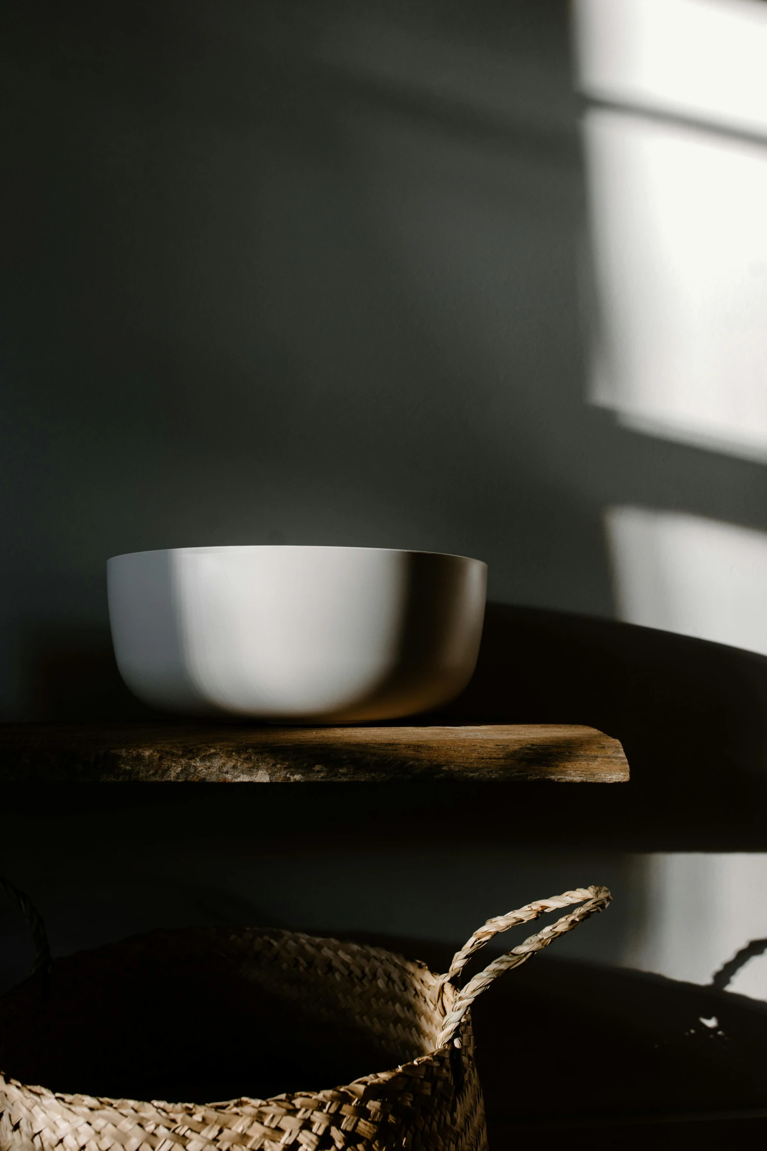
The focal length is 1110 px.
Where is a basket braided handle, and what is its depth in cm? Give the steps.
Pixel: (520, 952)
Endpoints: (437, 1042), (605, 888)
Size in pixels = sqrt((605 - 437)**2 + (1042 - 888)**2) = 228 px
Actual size ~ 14.1 cm
Distance = focal length * actual size / size in pixels = 1110 * 14.1 / 228 = 68.6 cm
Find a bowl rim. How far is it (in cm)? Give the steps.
Pixel: (290, 547)
Endpoints: (110, 557), (486, 564)
Size in pixels = sqrt((486 - 110)**2 + (564 - 557)**2) = 376 px
Actual size ~ 24.5 cm
Distance = focal length * actual size / size in pixels = 1110 * 24.5 / 376 = 72.3 cm
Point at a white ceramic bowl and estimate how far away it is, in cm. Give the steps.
Pixel: (297, 630)
Endpoints: (114, 630), (479, 633)
Size in pixels = sqrt((479 - 114)**2 + (633 - 630)**2) = 365 px
Actual size ~ 24.3 cm
Distance = focal length * actual size / size in pixels = 1110 * 24.3 / 365 = 73.9 cm
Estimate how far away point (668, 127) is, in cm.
100.2
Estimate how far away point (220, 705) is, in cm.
74.5
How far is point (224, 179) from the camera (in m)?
0.95
